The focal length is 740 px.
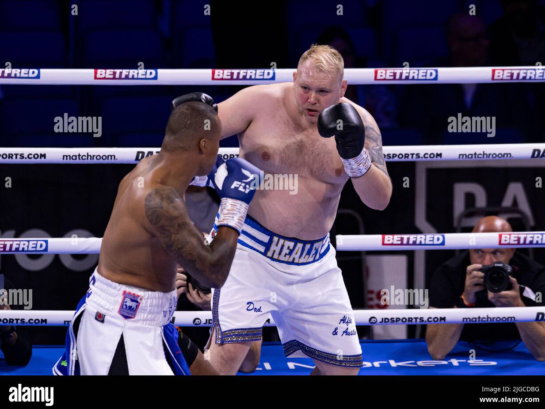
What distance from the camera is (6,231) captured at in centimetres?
396

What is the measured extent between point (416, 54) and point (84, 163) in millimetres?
2944

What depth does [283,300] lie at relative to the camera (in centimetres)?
299

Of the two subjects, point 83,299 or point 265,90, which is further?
point 265,90

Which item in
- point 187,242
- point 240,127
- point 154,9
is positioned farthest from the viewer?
point 154,9

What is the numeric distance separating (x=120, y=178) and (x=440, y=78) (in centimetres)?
178

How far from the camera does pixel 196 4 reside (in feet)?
19.1

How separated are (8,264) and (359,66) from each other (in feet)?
8.23

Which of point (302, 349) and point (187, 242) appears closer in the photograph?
point (187, 242)

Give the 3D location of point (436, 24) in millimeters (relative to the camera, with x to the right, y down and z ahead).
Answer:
(1265, -1383, 5652)

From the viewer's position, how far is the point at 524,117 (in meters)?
4.81

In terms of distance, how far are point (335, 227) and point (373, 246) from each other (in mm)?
861

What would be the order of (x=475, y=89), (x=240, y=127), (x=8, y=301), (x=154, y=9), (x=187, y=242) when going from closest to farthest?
(x=187, y=242), (x=240, y=127), (x=8, y=301), (x=475, y=89), (x=154, y=9)

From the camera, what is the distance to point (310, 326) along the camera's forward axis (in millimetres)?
3012

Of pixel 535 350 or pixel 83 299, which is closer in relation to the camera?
pixel 83 299

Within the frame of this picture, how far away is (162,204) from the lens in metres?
2.38

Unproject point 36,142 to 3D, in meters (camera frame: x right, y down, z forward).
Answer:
(-1.38, -0.36, 4.30)

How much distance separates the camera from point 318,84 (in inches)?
115

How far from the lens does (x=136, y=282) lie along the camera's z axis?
246 cm

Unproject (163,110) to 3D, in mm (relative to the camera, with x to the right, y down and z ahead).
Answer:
(-706, -606, 4758)

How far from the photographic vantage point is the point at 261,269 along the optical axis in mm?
2967

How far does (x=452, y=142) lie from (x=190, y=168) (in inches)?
100
